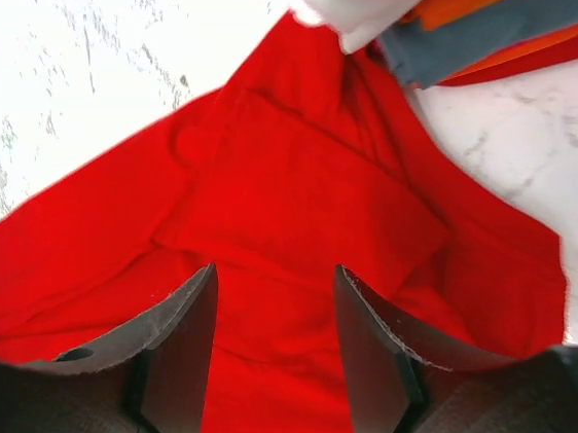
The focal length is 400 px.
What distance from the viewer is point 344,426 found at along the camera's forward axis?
23.6 cm

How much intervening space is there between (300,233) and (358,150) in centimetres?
6.3

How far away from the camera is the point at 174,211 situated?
0.317m

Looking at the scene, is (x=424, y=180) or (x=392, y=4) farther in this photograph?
(x=424, y=180)

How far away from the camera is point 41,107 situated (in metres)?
0.438

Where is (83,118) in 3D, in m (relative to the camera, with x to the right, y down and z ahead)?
(-0.207, -0.099, 0.400)

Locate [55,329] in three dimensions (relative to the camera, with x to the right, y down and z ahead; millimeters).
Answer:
(-220, 106, 369)

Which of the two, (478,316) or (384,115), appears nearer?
(478,316)

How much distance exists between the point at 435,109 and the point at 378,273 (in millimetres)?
105

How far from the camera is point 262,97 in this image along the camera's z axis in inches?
10.87

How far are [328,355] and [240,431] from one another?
0.085 meters

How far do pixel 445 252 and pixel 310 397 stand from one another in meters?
0.119

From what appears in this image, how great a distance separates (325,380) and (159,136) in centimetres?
22.7

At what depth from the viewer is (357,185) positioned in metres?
0.245

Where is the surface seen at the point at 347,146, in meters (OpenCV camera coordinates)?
(0.036, -0.044, 0.252)

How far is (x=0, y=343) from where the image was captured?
40.6 cm

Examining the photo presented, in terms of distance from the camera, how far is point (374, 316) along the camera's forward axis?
0.097 meters

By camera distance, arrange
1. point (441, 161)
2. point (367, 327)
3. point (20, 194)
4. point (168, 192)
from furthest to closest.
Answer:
point (20, 194) > point (168, 192) > point (441, 161) > point (367, 327)

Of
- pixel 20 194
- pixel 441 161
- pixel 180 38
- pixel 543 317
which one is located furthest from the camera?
pixel 20 194

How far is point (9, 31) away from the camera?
49.4cm

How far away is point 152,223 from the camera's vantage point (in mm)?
322

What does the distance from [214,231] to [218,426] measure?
5.30 inches

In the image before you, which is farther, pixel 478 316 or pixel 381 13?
pixel 478 316
